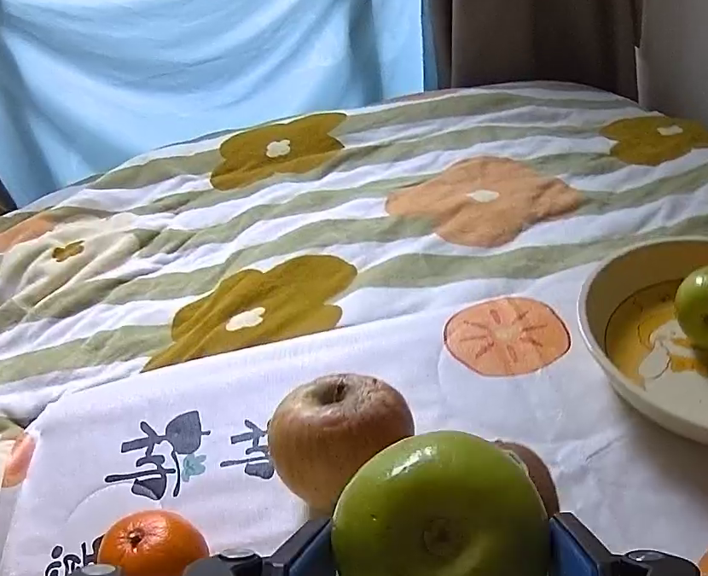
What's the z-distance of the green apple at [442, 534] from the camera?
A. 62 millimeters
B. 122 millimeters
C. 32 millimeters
B. 122 millimeters
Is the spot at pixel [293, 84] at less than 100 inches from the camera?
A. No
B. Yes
B. Yes
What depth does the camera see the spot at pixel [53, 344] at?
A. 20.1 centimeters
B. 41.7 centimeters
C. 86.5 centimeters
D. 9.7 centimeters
C. 86.5 centimeters
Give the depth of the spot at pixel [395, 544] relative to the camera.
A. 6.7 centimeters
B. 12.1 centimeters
B. 12.1 centimeters
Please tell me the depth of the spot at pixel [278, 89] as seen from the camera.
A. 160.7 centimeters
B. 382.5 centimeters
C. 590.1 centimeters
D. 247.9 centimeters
A. 160.7 centimeters
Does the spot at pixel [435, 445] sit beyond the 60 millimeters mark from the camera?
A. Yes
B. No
A. Yes
